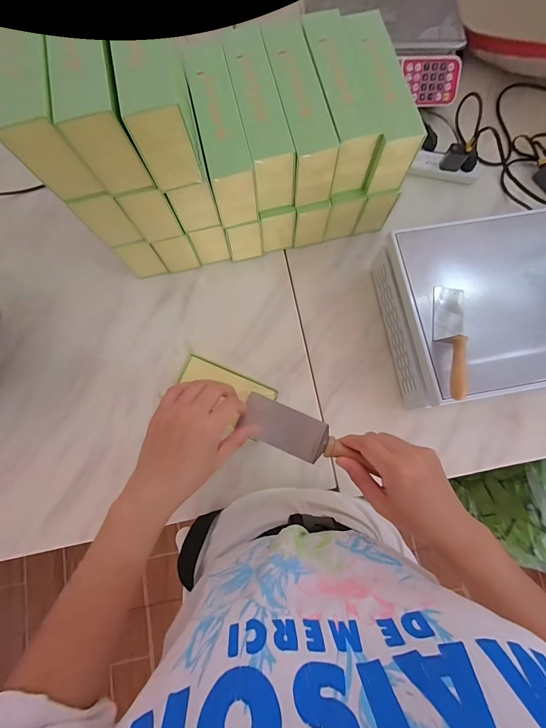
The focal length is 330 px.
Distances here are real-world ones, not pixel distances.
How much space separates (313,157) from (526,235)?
0.393 meters

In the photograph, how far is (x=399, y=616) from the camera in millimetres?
225

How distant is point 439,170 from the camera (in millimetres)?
740

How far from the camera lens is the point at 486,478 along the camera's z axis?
110.7cm

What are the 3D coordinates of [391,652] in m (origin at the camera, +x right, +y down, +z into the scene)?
(0.073, 0.177, 0.201)

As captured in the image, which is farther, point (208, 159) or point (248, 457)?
point (248, 457)

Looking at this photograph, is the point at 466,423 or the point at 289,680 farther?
the point at 466,423

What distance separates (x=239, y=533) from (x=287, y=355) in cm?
35.0

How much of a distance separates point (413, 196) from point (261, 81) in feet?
1.301

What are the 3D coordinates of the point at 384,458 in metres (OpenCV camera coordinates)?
(0.104, 0.088, 0.304)

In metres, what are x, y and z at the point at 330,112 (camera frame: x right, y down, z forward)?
(0.089, -0.389, 0.508)

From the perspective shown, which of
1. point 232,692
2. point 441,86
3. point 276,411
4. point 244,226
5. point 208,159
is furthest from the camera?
point 441,86

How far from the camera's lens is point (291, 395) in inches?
26.06

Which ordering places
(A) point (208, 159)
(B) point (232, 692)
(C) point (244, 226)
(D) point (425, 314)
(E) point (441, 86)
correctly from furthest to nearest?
1. (E) point (441, 86)
2. (C) point (244, 226)
3. (D) point (425, 314)
4. (A) point (208, 159)
5. (B) point (232, 692)

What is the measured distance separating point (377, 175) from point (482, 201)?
345 millimetres

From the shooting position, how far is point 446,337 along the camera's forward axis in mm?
535

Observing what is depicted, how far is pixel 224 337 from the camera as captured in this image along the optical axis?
0.688m

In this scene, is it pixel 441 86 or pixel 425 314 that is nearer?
pixel 425 314

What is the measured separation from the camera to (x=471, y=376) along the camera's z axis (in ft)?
1.794

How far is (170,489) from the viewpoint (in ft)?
0.943

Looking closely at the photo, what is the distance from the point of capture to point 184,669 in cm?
20.0

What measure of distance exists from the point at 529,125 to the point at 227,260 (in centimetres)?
82.5

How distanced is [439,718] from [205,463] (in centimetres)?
21.9
